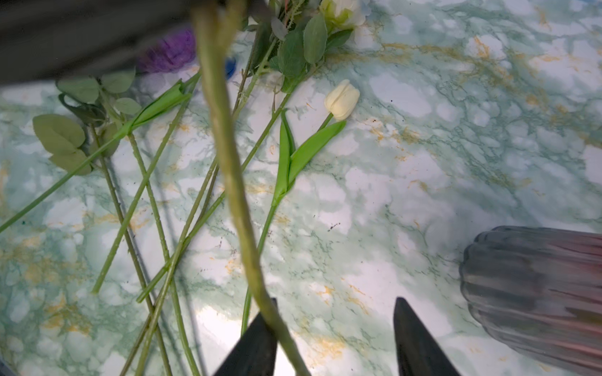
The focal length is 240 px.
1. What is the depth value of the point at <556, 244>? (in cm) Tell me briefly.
It's 15.4 cm away.
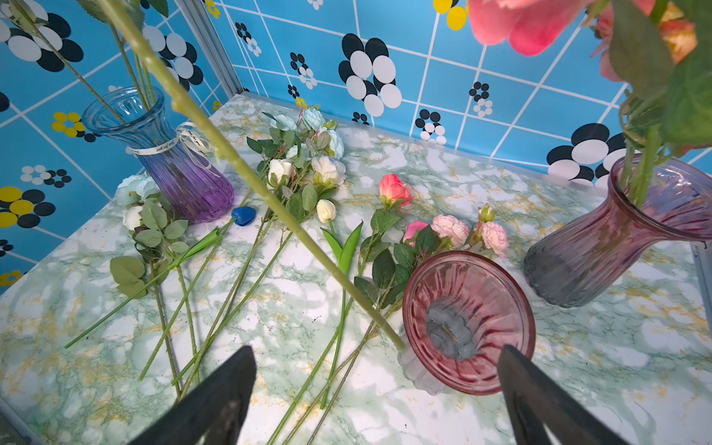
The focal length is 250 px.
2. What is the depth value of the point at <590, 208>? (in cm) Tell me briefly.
It's 49.3 cm away.
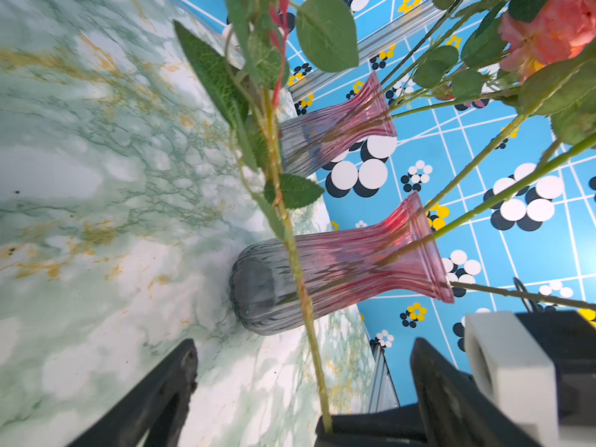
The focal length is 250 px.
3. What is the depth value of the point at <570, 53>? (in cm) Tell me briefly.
It's 19.9 cm away.
